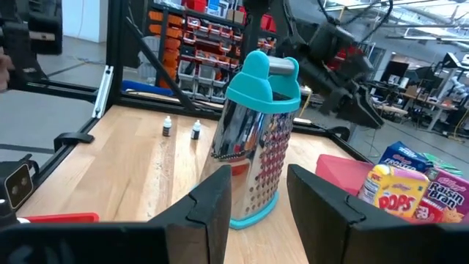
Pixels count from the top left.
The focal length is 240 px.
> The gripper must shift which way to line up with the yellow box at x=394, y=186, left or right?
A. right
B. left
A
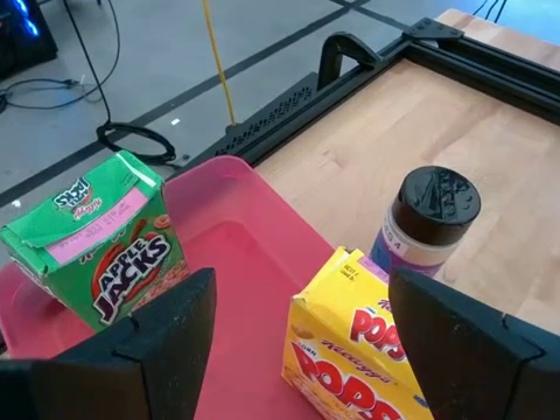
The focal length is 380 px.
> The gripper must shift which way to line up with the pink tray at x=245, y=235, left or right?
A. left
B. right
A
